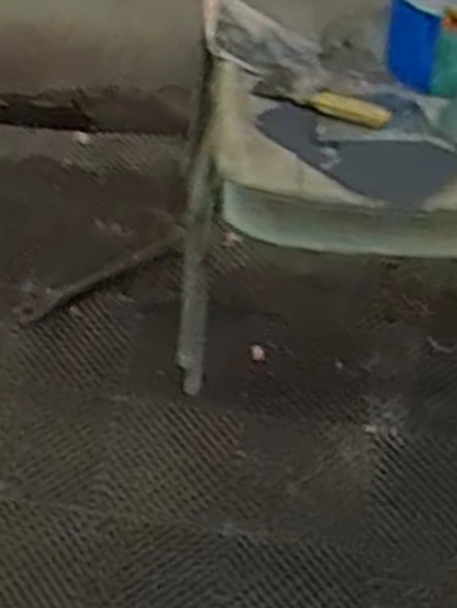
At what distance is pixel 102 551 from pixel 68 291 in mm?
475

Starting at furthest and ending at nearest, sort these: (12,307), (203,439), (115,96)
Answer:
(115,96) > (12,307) > (203,439)

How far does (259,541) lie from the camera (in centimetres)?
133.2

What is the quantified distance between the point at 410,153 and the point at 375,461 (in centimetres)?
52.3

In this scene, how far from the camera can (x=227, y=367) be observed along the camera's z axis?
1467 mm

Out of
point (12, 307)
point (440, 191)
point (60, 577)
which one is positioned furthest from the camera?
point (12, 307)

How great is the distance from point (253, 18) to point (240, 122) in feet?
0.70

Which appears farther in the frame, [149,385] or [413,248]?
[149,385]

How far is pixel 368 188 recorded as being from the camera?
103.8 cm

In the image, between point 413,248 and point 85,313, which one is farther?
point 85,313

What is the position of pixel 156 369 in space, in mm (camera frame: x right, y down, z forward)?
(-116, 106, 1469)

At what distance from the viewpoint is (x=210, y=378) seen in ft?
4.76

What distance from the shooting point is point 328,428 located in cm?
141.7

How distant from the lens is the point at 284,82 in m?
1.09

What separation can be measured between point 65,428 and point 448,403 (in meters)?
0.61

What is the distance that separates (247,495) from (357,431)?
0.20m

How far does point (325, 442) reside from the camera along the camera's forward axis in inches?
55.63

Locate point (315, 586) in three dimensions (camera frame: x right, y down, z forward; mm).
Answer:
(125, 407, 1298)

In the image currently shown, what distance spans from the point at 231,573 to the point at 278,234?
51.3 cm

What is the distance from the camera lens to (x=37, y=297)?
156.7 centimetres

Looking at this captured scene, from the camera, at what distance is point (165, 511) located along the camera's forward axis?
53.14 inches

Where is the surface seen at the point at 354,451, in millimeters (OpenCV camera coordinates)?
(195, 228, 1411)
